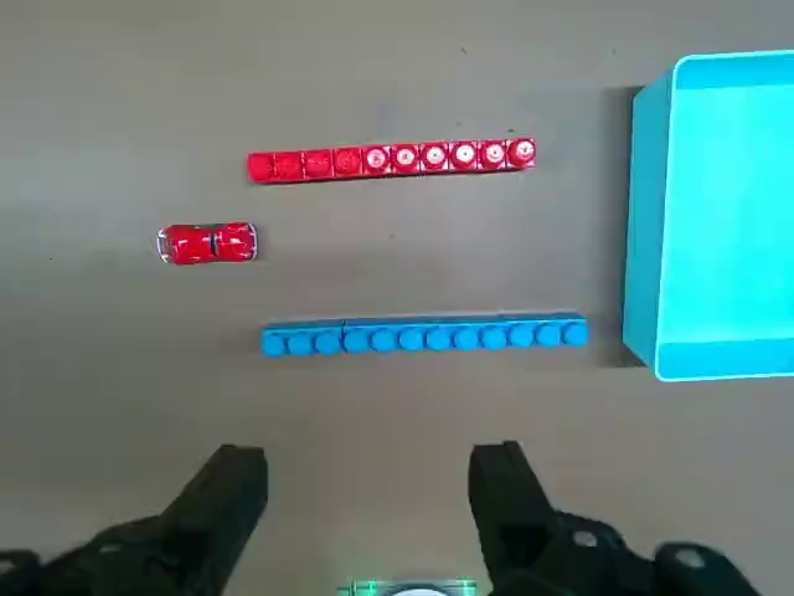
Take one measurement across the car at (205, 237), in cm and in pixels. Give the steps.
Physical size ≈ 4.1 cm
Endpoints: (205, 225), (207, 261)
Apparent size = √((207 - 205)² + (261 - 225)²) = 36 px
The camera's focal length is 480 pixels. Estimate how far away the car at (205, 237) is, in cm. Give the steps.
Distance = focal length × physical size / apparent size = 480 × 4.1 / 36 = 54.7 cm
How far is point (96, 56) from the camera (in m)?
0.532
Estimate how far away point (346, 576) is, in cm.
67.3
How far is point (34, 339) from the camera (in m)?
0.602
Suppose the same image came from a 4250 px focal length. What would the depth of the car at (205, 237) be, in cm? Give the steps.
Distance = focal length × physical size / apparent size = 4250 × 4.1 / 36 = 484.0 cm
